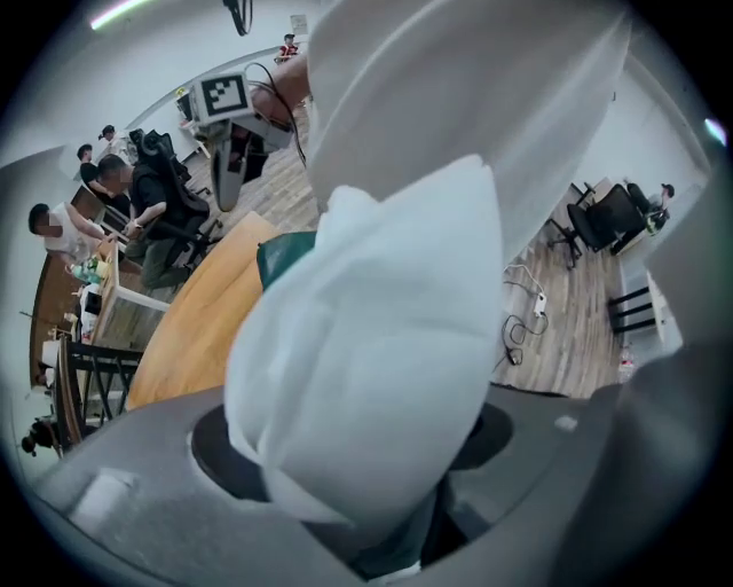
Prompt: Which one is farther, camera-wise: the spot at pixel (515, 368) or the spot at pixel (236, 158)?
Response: The spot at pixel (515, 368)

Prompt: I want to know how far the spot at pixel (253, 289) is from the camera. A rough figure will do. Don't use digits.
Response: Four hundred twelve millimetres

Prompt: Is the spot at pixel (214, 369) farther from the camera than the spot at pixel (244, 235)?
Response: No

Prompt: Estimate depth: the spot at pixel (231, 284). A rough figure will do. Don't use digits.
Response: Four hundred sixteen millimetres

